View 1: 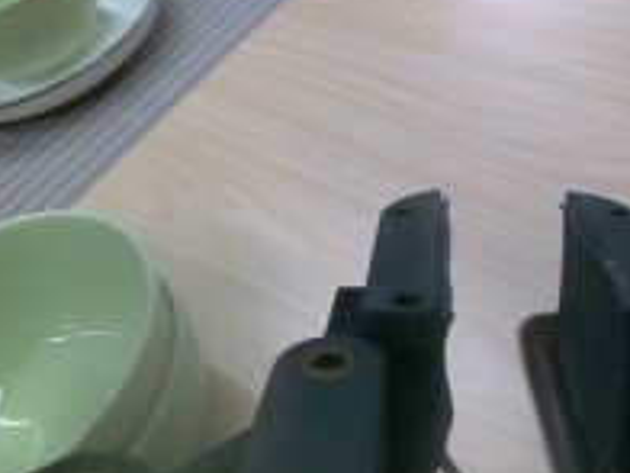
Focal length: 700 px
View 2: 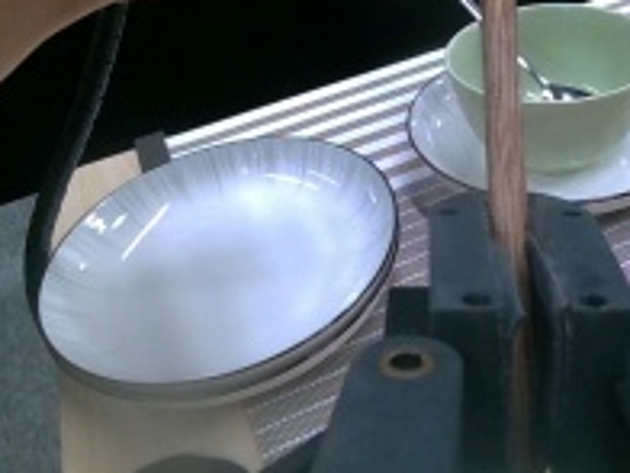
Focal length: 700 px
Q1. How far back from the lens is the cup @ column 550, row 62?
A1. 0.426 metres

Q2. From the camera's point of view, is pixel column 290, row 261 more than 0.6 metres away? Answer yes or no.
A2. no

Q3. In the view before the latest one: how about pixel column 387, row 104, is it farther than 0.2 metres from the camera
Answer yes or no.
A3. yes

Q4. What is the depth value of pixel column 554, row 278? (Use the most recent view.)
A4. 0.079 metres

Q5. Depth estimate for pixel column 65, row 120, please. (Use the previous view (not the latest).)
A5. 0.474 metres

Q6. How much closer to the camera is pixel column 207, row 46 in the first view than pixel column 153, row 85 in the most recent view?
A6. 0.915 metres

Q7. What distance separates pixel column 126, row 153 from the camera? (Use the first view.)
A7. 0.437 metres

